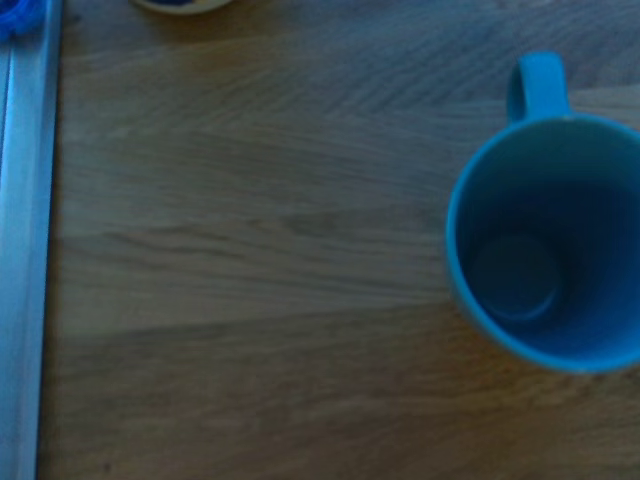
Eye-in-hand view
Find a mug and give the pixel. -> (545, 240)
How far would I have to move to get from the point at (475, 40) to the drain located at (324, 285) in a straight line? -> I can't find the drain in this picture.
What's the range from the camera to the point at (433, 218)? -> 0.316 metres
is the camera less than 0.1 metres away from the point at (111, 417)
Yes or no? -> no
